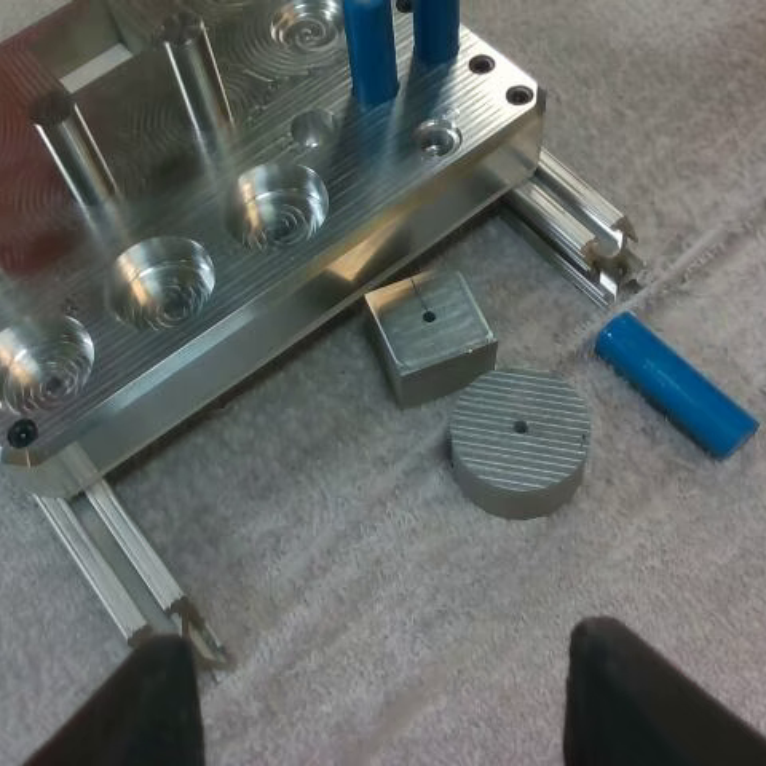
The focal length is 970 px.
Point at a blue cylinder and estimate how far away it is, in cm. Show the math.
Location: (664, 379)
Endpoints: (604, 328), (742, 444)
Size in pixels = √((742 − 604)² + (444 − 328)²) = 180 px
Real size ≈ 6.5 cm
Distance = focal length × real size ÷ size in pixels = 970 × 6.5 ÷ 180 = 35.0 cm
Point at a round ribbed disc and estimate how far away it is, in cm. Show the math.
Location: (519, 423)
Endpoints: (520, 371), (520, 517)
Size in pixels = 517 − 371 = 146 px
Real size ≈ 5.3 cm
Distance = focal length × real size ÷ size in pixels = 970 × 5.3 ÷ 146 = 35.2 cm
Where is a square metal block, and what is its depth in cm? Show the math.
Location: (434, 335)
Endpoints: (413, 278), (453, 391)
Size in pixels = √((453 − 413)² + (391 − 278)²) = 120 px
Real size ≈ 4.6 cm
Distance = focal length × real size ÷ size in pixels = 970 × 4.6 ÷ 120 = 37.2 cm
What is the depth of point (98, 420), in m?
0.335
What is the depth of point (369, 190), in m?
0.361
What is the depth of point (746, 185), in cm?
41.1
